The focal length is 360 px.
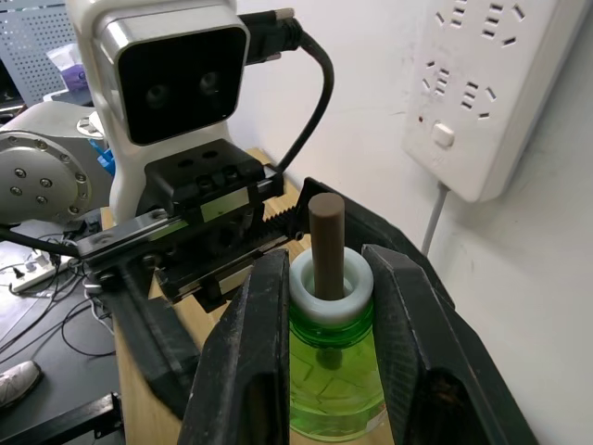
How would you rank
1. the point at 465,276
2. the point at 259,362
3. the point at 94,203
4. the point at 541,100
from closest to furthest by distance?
the point at 259,362 < the point at 541,100 < the point at 94,203 < the point at 465,276

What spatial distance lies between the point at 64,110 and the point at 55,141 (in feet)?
0.09

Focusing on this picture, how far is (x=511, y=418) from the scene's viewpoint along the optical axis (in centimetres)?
5.5

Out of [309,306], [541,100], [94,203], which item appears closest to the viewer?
[309,306]

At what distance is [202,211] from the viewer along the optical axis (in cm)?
13.7

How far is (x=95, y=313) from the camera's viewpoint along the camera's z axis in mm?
1222

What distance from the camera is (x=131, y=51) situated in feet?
0.32

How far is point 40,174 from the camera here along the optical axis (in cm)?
21.2

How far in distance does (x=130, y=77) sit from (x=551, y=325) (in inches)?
11.48

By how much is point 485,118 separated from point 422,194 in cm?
12.1

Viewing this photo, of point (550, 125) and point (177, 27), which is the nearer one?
point (177, 27)

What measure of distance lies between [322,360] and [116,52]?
0.10 metres

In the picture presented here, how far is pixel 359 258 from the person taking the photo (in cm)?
9.3

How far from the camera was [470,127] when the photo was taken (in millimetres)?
217

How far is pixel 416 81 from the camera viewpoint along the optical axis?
24.5cm

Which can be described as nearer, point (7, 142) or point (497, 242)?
point (7, 142)

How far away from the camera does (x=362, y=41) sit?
0.32 meters

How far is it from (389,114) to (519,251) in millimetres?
155

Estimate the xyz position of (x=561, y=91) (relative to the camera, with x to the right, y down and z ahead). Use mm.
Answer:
(144, -69, 195)

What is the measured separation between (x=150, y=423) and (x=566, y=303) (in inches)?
13.52

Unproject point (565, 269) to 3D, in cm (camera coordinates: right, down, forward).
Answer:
(16.9, 3.2, 22.5)

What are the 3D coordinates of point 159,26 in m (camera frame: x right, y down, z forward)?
(-0.039, -0.054, 0.101)

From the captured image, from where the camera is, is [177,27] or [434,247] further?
[434,247]
